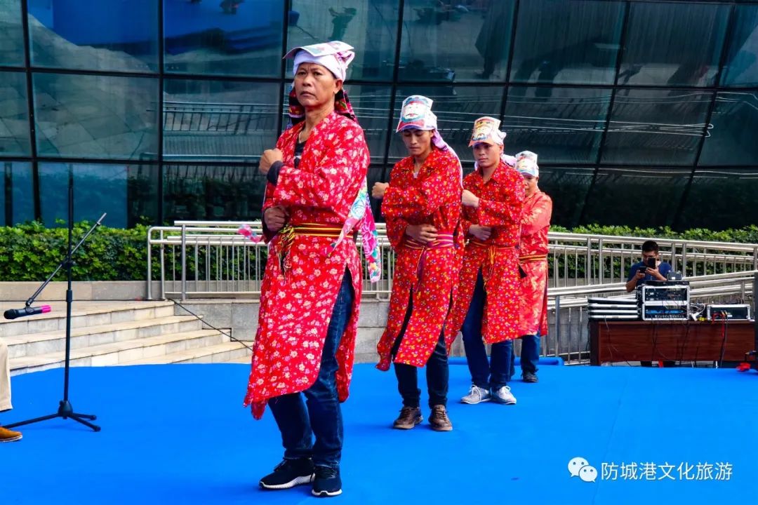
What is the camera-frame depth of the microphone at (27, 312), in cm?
623.0
